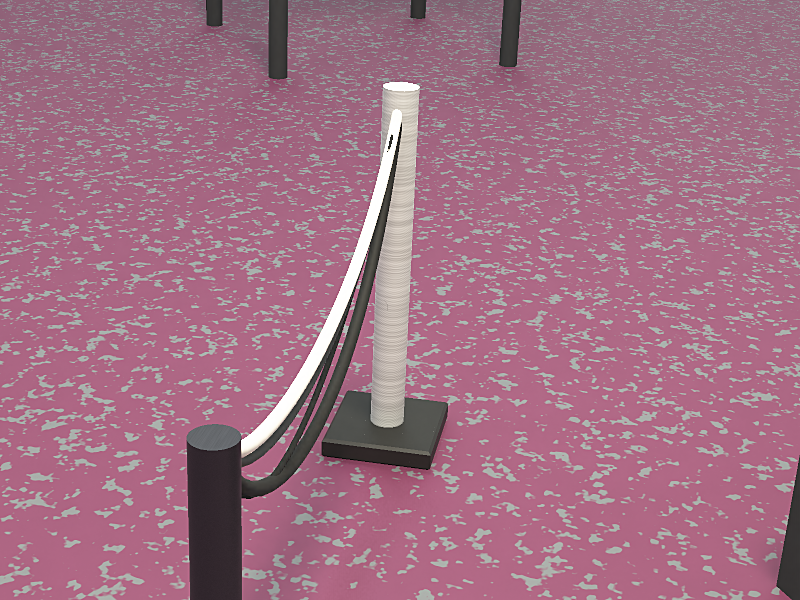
Query: Could you check if the point at x=423, y=219 is closer to the camera than 9 ft? Yes or no?
Result: Yes
Query: Could you check if the point at x=770, y=93 is closer to the camera than 3 ft? Yes or no?
Result: No
Query: Could you check if the point at x=644, y=343 is closer to the camera than 5.7 ft? Yes or no?
Result: Yes
Query: Could you check if the point at x=306, y=80 is closer to the camera than 8 ft? Yes or no?
Result: Yes
Query: Could you check if the point at x=571, y=368 is closer to the camera than 7.5 ft? Yes or no?
Result: Yes
Query: Could you check if the point at x=214, y=46 is closer to the camera than 3 ft? Yes or no?
Result: No
